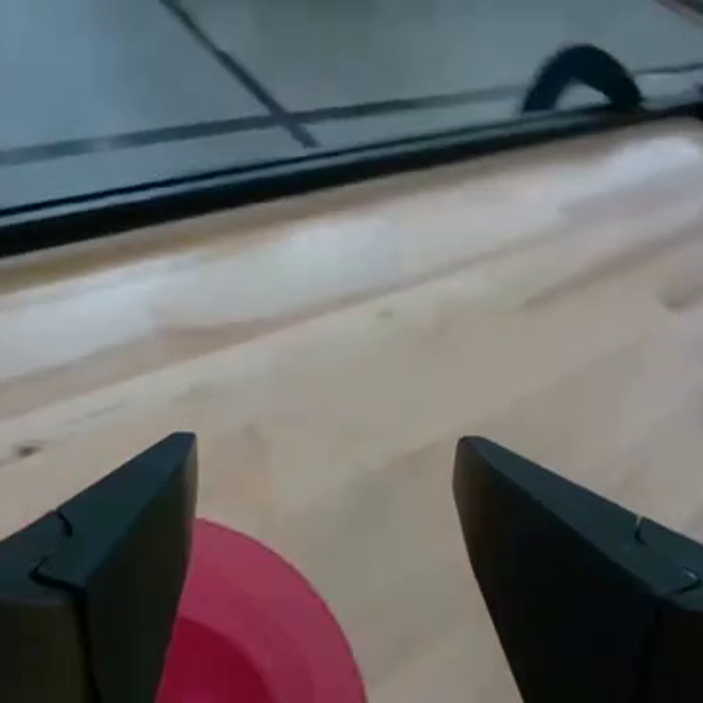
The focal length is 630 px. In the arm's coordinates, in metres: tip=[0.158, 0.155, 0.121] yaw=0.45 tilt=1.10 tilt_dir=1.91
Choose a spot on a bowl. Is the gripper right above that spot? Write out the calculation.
Bowl: pixel (247, 625)
Where the gripper would land: (224, 693)
Offset right in the image ≈ 0.006 m
Offset up in the image ≈ 0.022 m
Image right, in the arm's axes = (cos(yaw), sin(yaw)) = (cos(0.45), sin(0.45)) = (0.900, 0.435)
Image up, in the arm's axes = (-sin(yaw), cos(yaw)) = (-0.435, 0.900)
Move = offset right * image right + offset up * image up = 0.006 * (0.900, 0.435) + 0.022 * (-0.435, 0.900) = (-0.004, 0.022) m
Target = tip + move = (0.158, 0.155) + (-0.004, 0.022) = (0.154, 0.177) m
Distance to move = sqrt((-0.004)^2 + 0.022^2) = 0.022 m
Lined up (within 0.02 m)? 0.022 >= 0.02, so no
